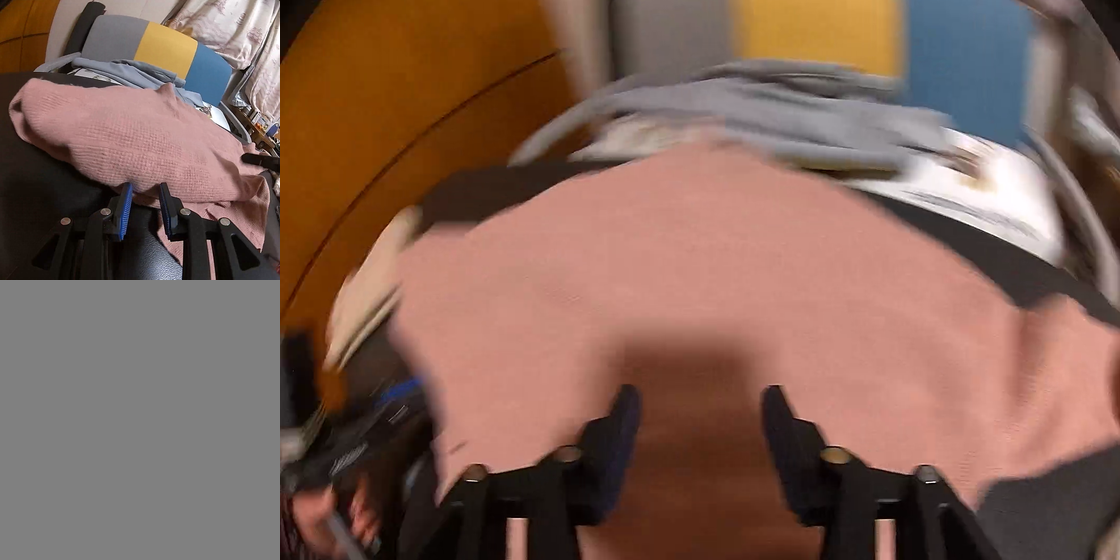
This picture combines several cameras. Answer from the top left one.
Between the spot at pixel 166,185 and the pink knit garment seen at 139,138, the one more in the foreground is the spot at pixel 166,185.
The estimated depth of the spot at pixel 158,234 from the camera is 115 millimeters.
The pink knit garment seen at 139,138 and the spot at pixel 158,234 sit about 103 millimeters from each other.
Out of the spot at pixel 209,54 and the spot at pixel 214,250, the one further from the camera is the spot at pixel 209,54.
